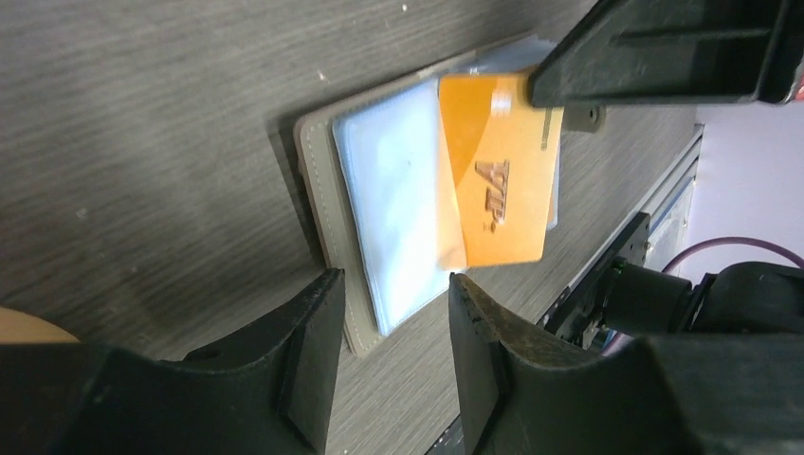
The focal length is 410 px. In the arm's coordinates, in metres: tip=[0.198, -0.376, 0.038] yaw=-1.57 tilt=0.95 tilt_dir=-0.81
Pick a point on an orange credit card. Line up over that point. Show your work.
Orange credit card: pixel (501, 133)
Spot straight below the gripper: (371, 269)
Gap right in the image ≈ 0.054 m
Gap up in the image ≈ 0.050 m
Image right, in the arm's axes = (cos(yaw), sin(yaw)) = (cos(-1.57), sin(-1.57)) = (0.001, -1.000)
Image up, in the arm's axes = (-sin(yaw), cos(yaw)) = (1.000, 0.001)
Move = gap right × image right + gap up × image up = 0.054 × (0.001, -1.000) + 0.050 × (1.000, 0.001) = (0.050, -0.054) m
Goal = tip + move = (0.198, -0.376) + (0.050, -0.054) = (0.248, -0.430) m
Distance to move = √(0.050² + (-0.054)²) = 0.074 m
Already lined up (within 0.02 m)? 0.074 ≥ 0.02, so no
